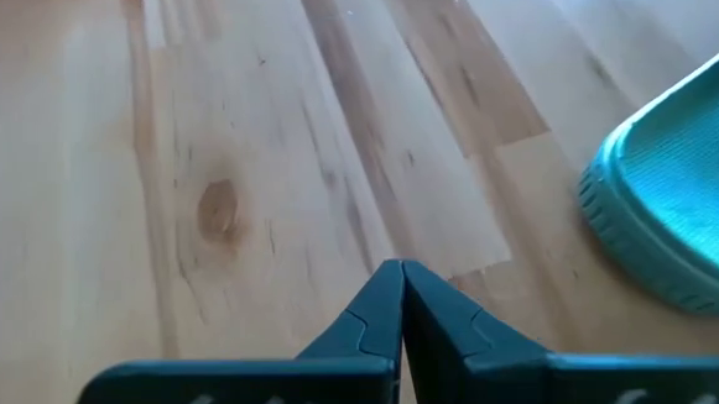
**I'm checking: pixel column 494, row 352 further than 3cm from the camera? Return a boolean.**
True

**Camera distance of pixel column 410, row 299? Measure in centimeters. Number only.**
8.5

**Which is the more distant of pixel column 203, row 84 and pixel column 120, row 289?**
pixel column 203, row 84

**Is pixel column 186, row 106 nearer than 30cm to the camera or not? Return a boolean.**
True

